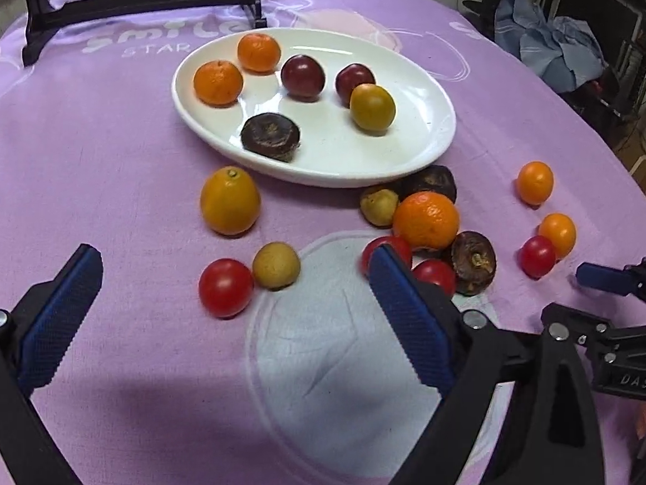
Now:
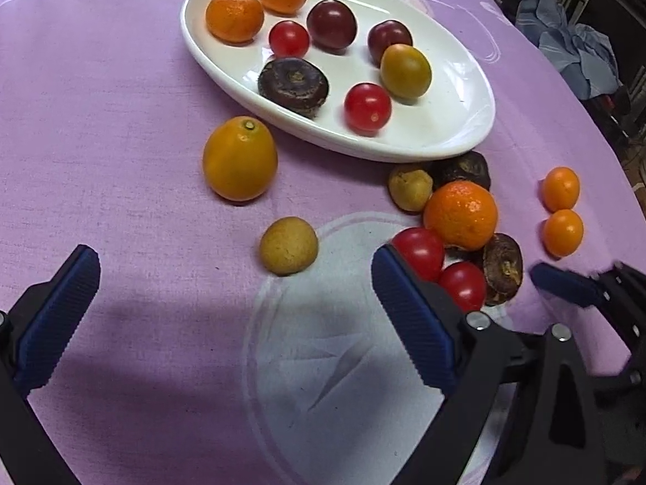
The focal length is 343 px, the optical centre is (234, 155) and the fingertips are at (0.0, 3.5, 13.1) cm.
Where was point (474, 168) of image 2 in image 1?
[439, 180]
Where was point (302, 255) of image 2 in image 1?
[287, 270]
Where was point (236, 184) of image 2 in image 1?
[227, 220]
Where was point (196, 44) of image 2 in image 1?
[186, 112]
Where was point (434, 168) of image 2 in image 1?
[401, 185]
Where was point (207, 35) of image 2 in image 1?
[196, 101]
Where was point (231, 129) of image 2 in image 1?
[218, 178]
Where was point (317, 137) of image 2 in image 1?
[293, 176]
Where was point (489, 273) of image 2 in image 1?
[459, 267]
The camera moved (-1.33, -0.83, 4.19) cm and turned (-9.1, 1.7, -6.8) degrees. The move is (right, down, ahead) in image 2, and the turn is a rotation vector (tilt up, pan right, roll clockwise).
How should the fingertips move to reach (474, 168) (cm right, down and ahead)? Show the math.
In image 1: (439, 180)
Lens distortion: too large to triangulate
Estimated depth ≈ 18.0 cm
Right of the camera ≈ 15.4 cm
Down from the camera ≈ 0.9 cm
From the fingertips = (right, down, depth) − fingertips = (15.4, 0.9, 18.0) − (0.0, 3.5, 13.1) = (15.4, -2.6, 4.9) cm
Would closing now pinch that exact spot? no
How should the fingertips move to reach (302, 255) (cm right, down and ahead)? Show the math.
In image 1: (287, 270)
Lens distortion: small
With the camera's turn undone = (287, 270) rotated by (9.1, -1.7, 6.8) degrees = (265, 216)
Parallax in y = 216 − 255 = -39 px
Pixels from centre = 216 − 155 = 61 px
Depth = (focal length × move down − pixels from centre × move ahead) ÷ parallax = (343 × (-0.83) − 61 × 4.19) ÷ (-39) = (-284.69 − 255.59) ÷ (-39) = -540.28 ÷ (-39) = 13.9 cm
Right of the camera ≈ 2.9 cm
Down from the camera ≈ 4.2 cm
From the fingertips = (right, down, depth) − fingertips = (2.9, 4.2, 13.9) − (0.0, 3.5, 13.1) = (2.9, 0.7, 0.8) cm
Would closing now pinch that exact spot? maybe
